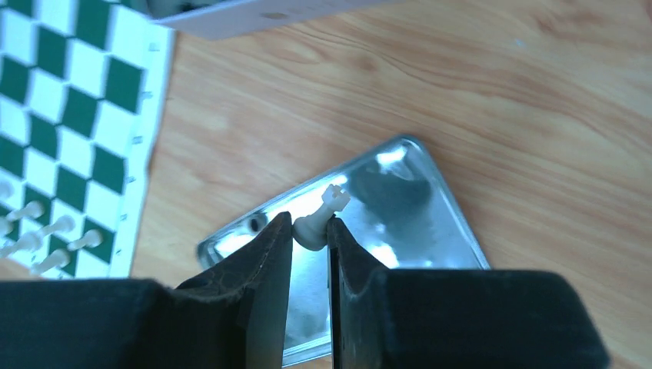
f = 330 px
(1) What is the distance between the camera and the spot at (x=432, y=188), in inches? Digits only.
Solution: 8.3
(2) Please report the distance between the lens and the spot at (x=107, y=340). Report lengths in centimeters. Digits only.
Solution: 3.0
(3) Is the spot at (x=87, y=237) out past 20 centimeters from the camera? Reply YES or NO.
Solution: YES.
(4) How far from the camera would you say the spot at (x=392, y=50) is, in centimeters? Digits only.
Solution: 20.0
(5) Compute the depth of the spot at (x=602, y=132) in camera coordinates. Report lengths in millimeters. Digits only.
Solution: 180
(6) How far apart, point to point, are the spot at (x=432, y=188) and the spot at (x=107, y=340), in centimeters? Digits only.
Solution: 20.1
